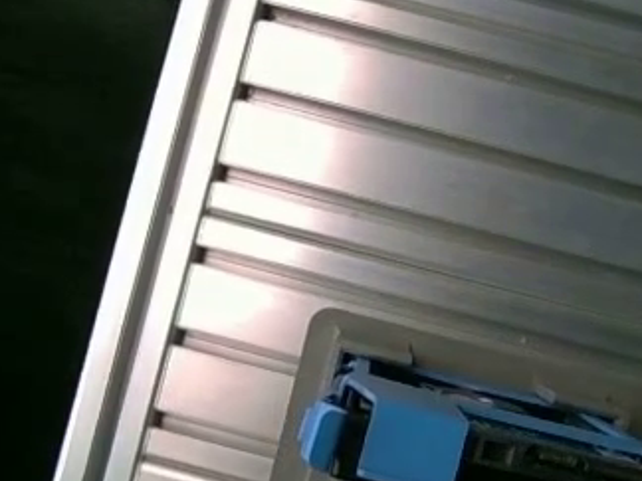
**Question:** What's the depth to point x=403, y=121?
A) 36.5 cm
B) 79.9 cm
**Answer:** A

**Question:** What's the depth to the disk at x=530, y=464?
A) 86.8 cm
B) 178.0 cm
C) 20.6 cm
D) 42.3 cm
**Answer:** C

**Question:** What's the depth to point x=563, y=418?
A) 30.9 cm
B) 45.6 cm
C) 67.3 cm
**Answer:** A

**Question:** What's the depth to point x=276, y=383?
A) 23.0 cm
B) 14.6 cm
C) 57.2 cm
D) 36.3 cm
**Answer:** D

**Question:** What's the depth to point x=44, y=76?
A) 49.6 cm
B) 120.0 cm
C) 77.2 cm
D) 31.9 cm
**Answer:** B

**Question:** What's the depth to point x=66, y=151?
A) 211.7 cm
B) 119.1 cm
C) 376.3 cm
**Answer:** B

